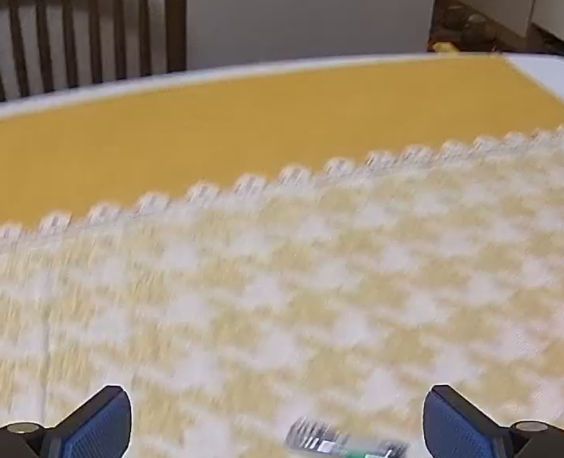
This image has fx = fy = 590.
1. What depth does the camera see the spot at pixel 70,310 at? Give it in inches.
12.7 in
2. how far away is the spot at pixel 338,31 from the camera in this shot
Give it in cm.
133.6 cm
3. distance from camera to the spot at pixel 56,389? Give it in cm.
28.1 cm
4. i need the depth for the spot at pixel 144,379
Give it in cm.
29.0 cm
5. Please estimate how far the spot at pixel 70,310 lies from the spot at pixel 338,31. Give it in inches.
45.9 in
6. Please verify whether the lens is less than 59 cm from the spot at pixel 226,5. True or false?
false
